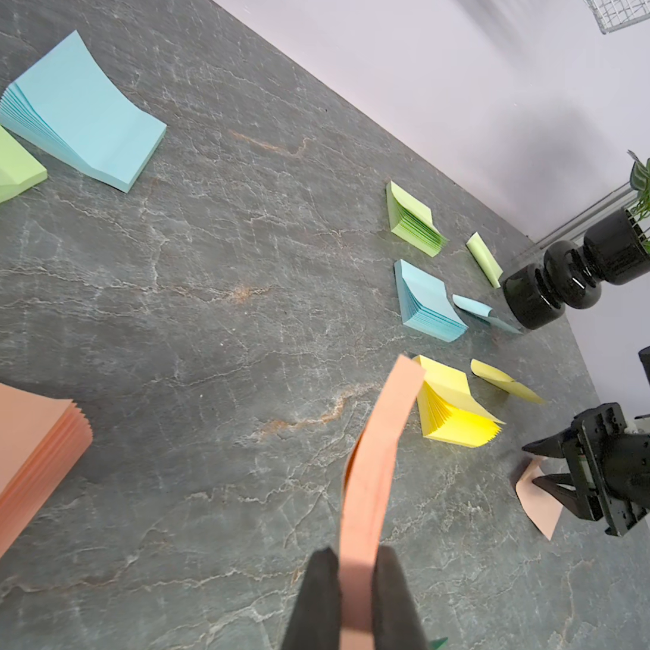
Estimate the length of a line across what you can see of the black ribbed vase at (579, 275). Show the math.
Actual size ~ 9.7 cm
Edges: (559, 241), (595, 302)
Apparent size = sqrt((595 - 559)**2 + (302 - 241)**2) = 71 px
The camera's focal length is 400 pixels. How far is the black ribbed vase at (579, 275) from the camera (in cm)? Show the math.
Distance from the camera = focal length * actual size / apparent size = 400 * 9.7 / 71 = 54.6 cm
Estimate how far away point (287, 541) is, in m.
0.250
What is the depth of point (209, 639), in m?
0.204
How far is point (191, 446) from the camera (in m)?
0.237
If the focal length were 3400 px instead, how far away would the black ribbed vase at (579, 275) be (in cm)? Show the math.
Distance from the camera = focal length * actual size / apparent size = 3400 * 9.7 / 71 = 464.5 cm
